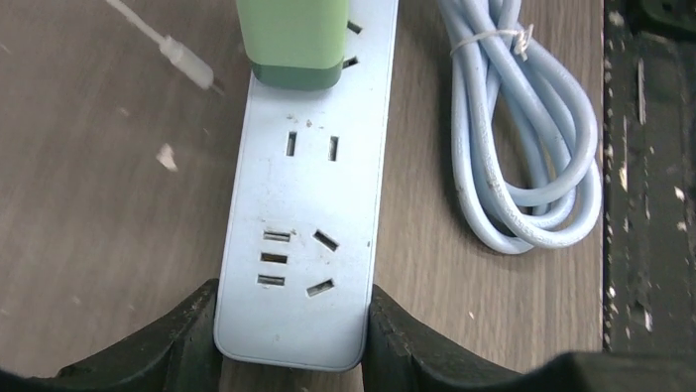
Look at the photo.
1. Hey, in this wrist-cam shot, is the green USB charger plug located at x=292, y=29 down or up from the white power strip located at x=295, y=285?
Up.
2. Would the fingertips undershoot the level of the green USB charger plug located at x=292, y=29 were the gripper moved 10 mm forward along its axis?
Yes.
